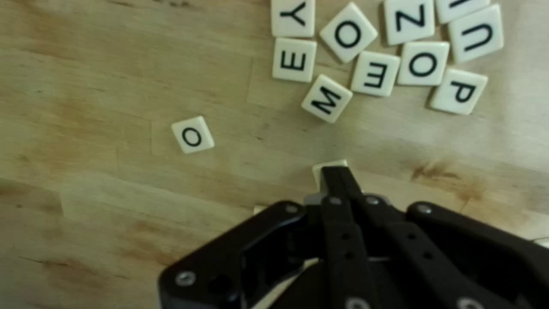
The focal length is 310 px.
Estimate the distance from the camera to the surface at (459, 127). -> The camera is 155 mm from the surface at (459, 127).
From the camera, how far is the tiles at (293, 59)? -> Roughly 146 mm from the viewpoint.
Estimate depth: the surface at (174, 259). -> Roughly 229 mm.
How far away does the surface at (489, 59) sit from the point where this was shot? -> 139 mm.
How far off is the surface at (85, 177) from whoever took this picture? -> I'd say 203 mm.
Kindly provide the distance between the tiles at (293, 59) and the surface at (85, 177). -> Best guess: 154 mm.
Work out how far the surface at (197, 37) is from the camera's viewpoint. -> Close to 150 mm.
